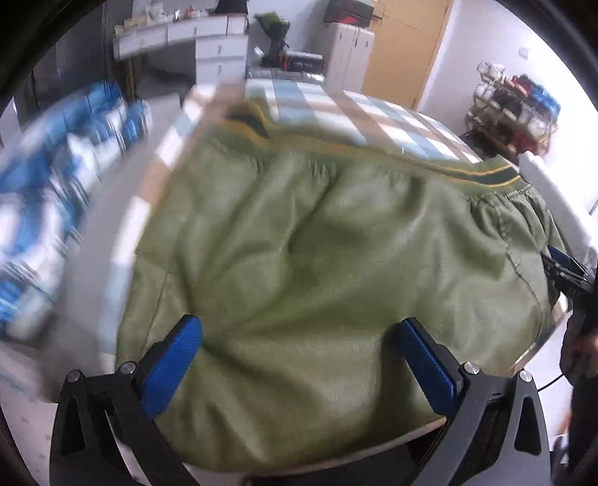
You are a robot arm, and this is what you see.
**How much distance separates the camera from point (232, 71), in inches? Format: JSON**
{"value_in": 40.7}

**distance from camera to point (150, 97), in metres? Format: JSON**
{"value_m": 1.052}

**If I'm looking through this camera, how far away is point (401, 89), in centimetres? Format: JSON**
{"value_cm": 160.2}

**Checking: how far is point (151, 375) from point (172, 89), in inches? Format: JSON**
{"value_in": 70.8}

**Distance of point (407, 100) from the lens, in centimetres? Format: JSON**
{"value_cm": 168.9}

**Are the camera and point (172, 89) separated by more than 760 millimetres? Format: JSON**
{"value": true}

